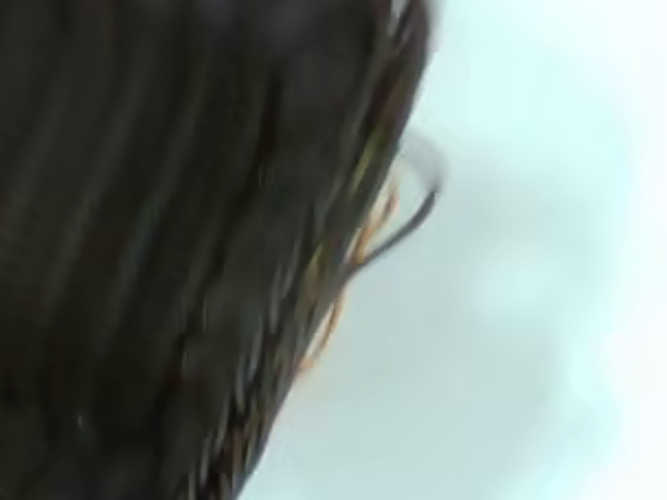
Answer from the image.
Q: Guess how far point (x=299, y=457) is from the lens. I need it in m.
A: 0.505 meters
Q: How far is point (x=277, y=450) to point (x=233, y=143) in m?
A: 0.118 meters
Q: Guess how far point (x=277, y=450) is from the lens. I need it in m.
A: 0.504 meters
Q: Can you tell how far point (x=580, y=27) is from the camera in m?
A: 0.508 meters
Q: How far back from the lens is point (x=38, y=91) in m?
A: 0.472 meters
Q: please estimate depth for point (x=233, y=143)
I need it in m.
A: 0.477 meters
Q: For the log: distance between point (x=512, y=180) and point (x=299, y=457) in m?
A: 0.130 meters
